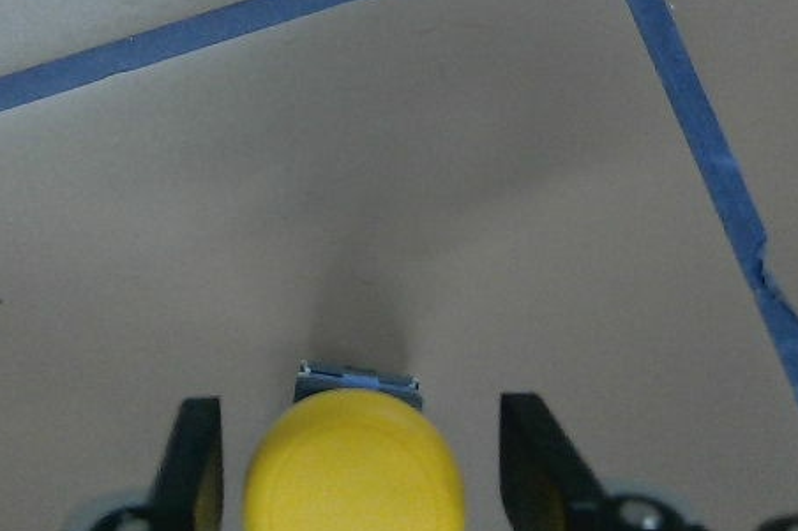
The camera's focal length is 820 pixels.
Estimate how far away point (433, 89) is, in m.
0.231
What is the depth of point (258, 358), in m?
0.220
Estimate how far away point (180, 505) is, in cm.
11.7
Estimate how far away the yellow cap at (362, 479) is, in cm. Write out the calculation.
Real size ≈ 3.7 cm
Endpoints: (248, 479), (459, 479)
Size in pixels = 459 - 248 = 211 px
Distance from the camera = focal length · real size / size in pixels = 820 · 3.7 / 211 = 14.4 cm
